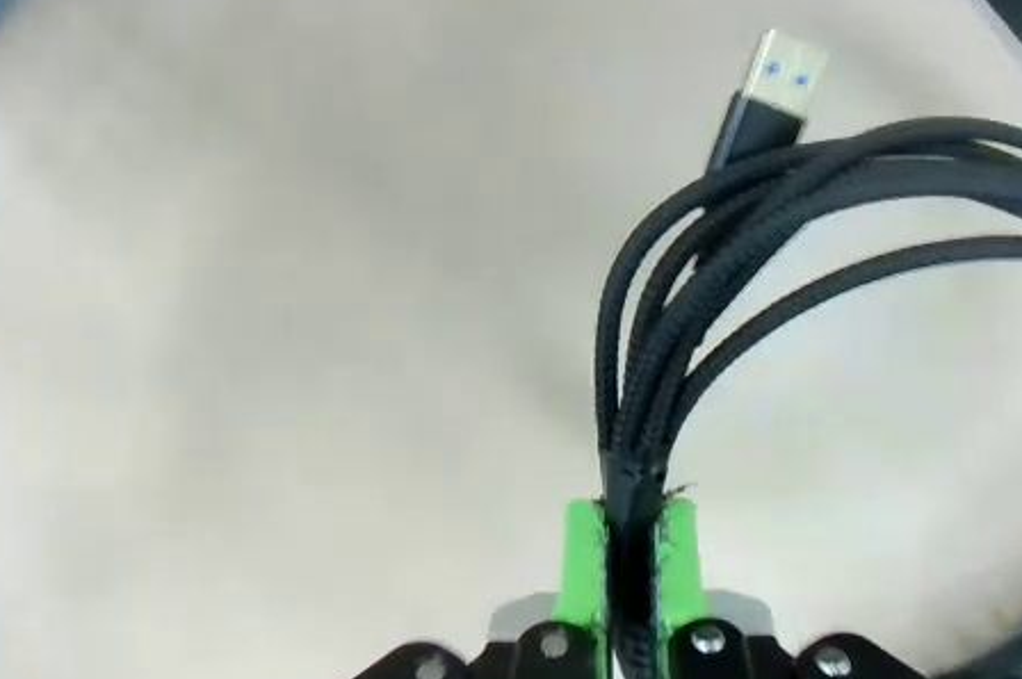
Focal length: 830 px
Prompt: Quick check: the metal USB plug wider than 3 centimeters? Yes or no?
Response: No.

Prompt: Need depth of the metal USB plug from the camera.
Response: 13.1 centimeters.

